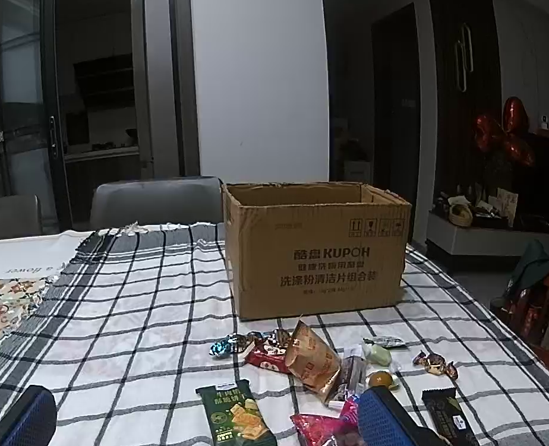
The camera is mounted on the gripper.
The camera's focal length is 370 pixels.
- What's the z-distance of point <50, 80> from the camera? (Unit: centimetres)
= 146.1
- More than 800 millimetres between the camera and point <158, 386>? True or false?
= false
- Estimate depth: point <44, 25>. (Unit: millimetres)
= 1375
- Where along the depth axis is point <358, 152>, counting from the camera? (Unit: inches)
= 153.6
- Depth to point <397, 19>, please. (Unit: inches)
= 113.2
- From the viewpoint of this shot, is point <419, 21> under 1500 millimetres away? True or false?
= false
